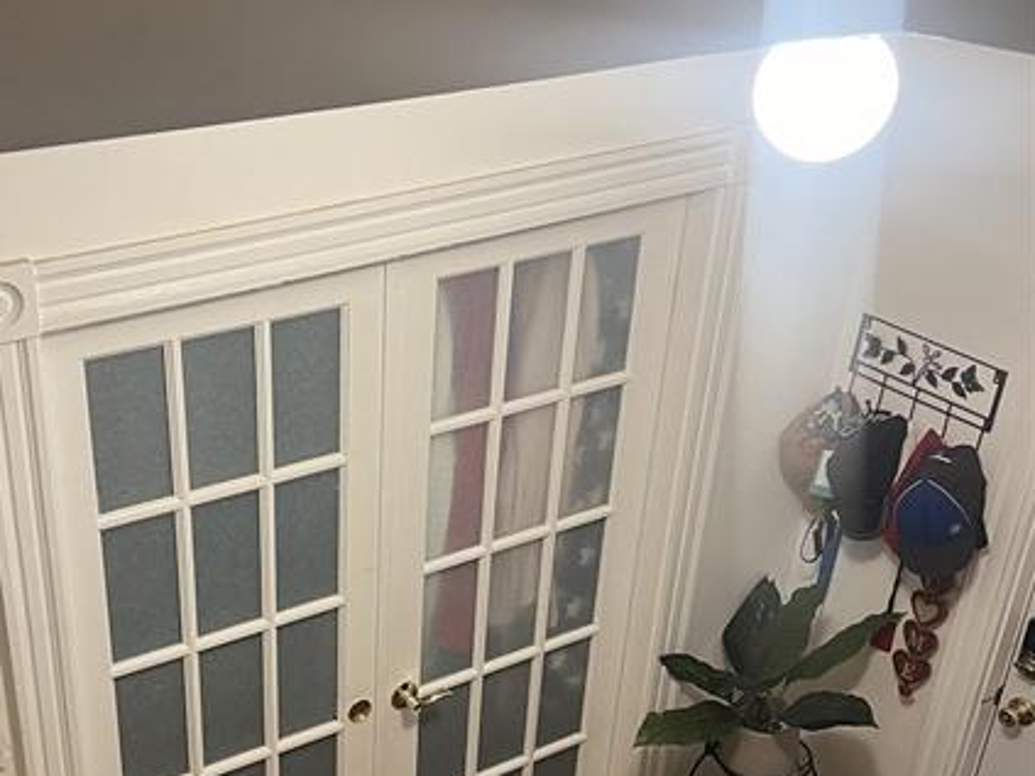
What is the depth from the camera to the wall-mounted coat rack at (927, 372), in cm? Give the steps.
Opposite edges: (851, 352), (1000, 409)
True size parallel to the image plane: about 33.7 cm
Apparent size = sqrt((1000 - 851)^2 + (409 - 352)^2) = 160 px
Focal length: about 1510 px
Distance = focal length * true size / apparent size = 1510 * 33.7 / 160 = 318.0 cm
